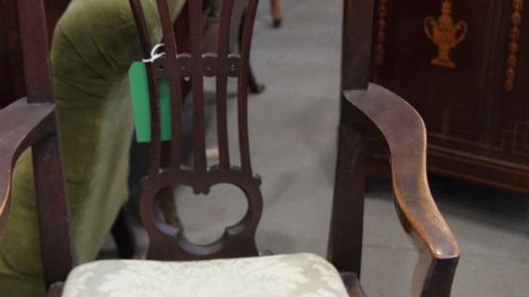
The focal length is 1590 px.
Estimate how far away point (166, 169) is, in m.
2.088
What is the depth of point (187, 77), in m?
2.038
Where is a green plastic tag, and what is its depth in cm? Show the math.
Pixel: (145, 105)
Edge pixels: (138, 63), (161, 140)
Size in the image = √((161 - 138)² + (140 - 63)²) = 80 px
Real size ≈ 10.4 cm
Depth = focal length · real size / size in the image = 1590 · 10.4 / 80 = 206.7 cm
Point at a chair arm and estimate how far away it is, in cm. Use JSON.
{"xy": [423, 237], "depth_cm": 170.8}
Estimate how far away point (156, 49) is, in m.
2.053
